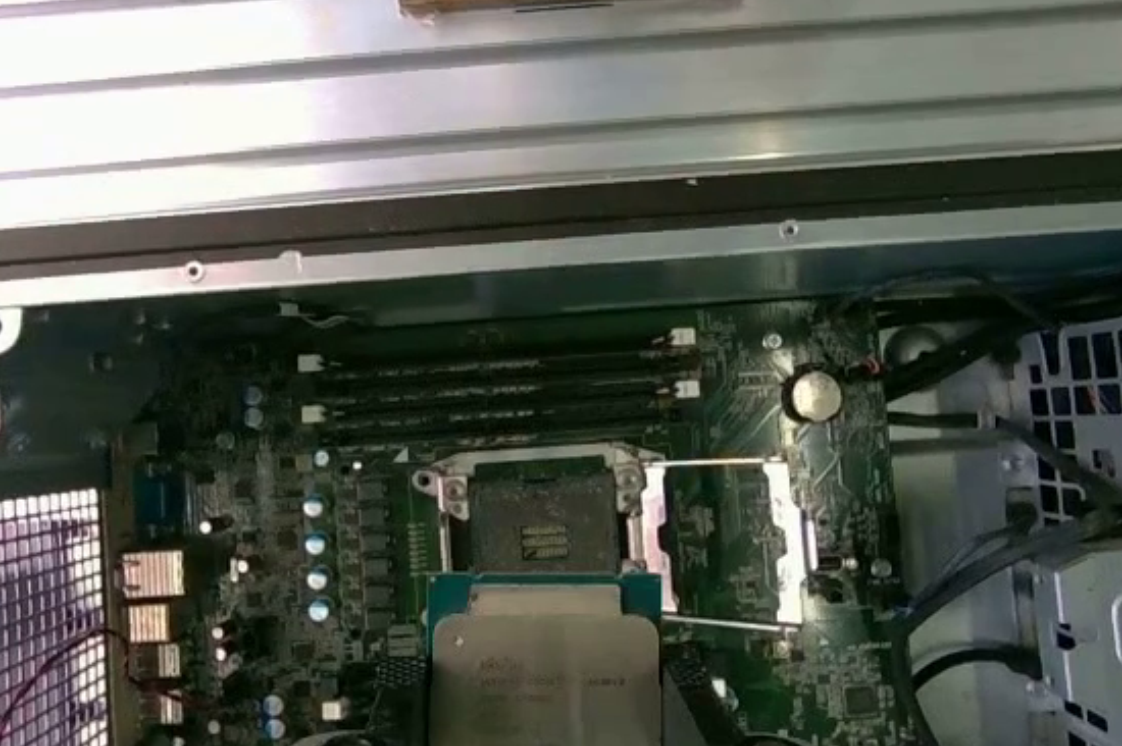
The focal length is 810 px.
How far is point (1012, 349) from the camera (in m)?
0.34
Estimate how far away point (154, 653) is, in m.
0.31
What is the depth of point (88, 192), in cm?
36.3
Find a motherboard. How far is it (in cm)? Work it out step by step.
Location: (333, 463)
Edge pixels: (123, 558), (896, 539)
Span in pixels = sqrt((896 - 123)**2 + (558 - 539)**2) = 773 px
True span ~ 29.9 cm
Depth = focal length * true span / span in pixels = 810 * 29.9 / 773 = 31.3 cm
